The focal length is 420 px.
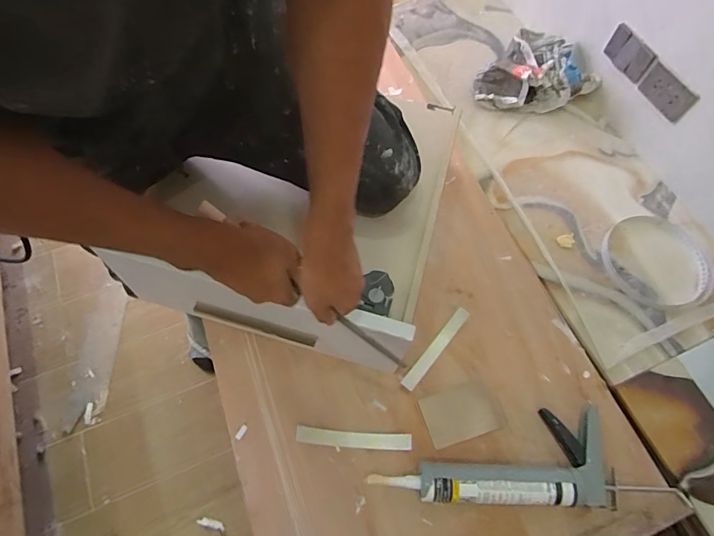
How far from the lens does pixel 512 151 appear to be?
3.384 feet

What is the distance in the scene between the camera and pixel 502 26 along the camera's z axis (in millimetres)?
1209

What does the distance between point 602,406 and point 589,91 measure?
80.0 cm

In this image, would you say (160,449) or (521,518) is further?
(160,449)

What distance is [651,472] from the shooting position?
2.045 ft

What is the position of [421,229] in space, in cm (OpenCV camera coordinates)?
(9.9, -5.9, 65.8)

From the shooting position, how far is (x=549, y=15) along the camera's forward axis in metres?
1.139

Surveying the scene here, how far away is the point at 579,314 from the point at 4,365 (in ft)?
4.168

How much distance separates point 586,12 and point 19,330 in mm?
1754

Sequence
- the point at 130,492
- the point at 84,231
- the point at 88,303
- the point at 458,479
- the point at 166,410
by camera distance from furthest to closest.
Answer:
the point at 88,303, the point at 166,410, the point at 130,492, the point at 458,479, the point at 84,231

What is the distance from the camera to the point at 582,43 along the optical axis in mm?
1081

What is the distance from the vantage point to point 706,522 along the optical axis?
0.670 metres

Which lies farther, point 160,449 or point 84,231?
point 160,449

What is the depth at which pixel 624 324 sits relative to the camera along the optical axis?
835 mm

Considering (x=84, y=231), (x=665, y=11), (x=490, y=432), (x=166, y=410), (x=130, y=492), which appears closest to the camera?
(x=84, y=231)

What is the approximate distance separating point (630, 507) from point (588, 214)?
59.3cm

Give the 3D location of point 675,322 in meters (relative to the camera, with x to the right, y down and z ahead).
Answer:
(0.623, 0.108, 0.830)

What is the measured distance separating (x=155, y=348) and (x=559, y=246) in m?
1.109

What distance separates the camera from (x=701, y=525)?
2.304 ft

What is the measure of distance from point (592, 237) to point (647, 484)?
501 millimetres

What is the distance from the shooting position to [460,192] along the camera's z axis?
86.5cm

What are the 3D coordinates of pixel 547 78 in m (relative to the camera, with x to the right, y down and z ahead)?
(0.473, -0.470, 1.051)
